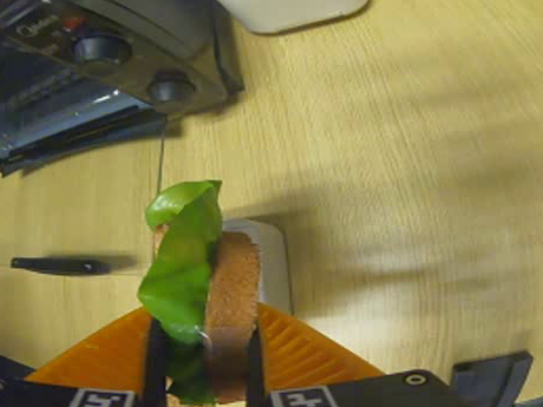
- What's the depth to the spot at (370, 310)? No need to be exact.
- The distance from the camera to the spot at (370, 310) is 26 cm.
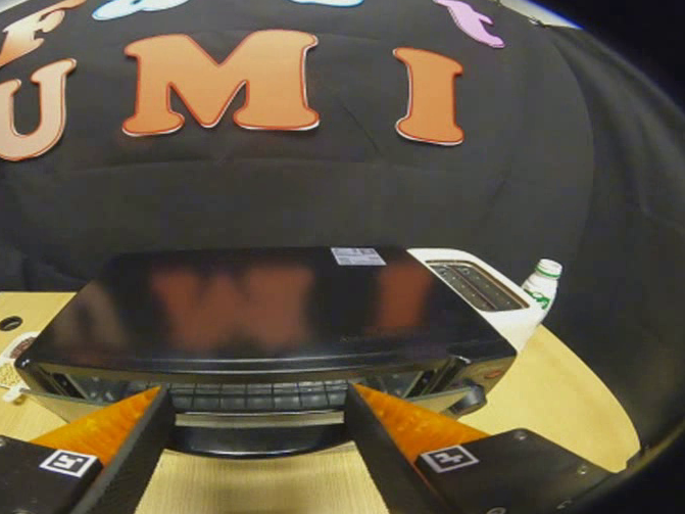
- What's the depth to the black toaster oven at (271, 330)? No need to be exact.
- The distance from the camera to the black toaster oven at (271, 330) is 22 cm.
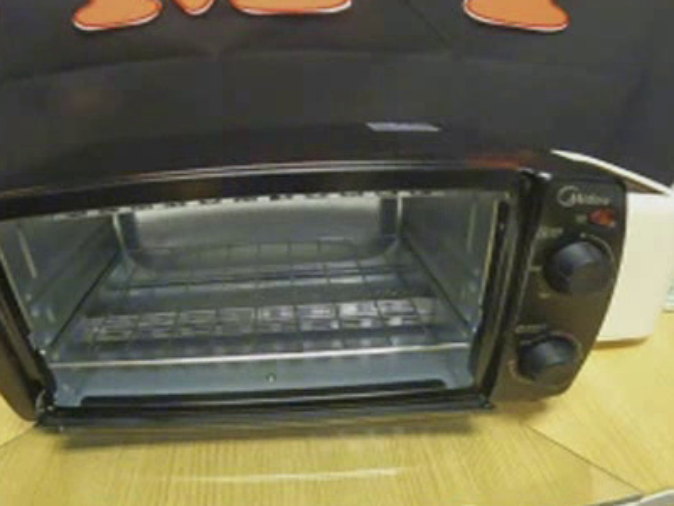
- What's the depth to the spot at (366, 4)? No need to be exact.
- The distance from the camera to the spot at (366, 4) is 71 cm.
